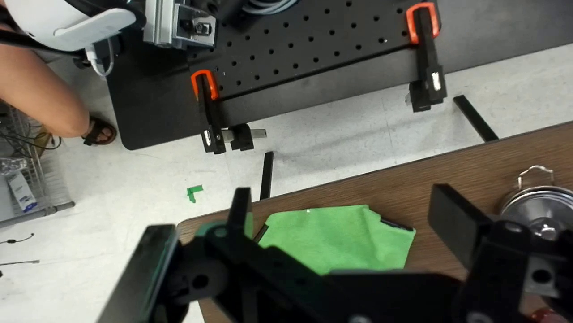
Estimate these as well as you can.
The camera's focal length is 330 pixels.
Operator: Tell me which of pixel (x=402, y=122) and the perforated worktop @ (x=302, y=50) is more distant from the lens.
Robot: pixel (x=402, y=122)
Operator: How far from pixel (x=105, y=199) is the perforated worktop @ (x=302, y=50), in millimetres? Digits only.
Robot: 1396
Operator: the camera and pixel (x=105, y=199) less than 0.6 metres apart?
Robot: no
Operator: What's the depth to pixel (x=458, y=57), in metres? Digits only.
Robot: 0.354
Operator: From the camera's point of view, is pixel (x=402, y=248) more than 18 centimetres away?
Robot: yes
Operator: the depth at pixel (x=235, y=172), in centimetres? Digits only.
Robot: 127.6
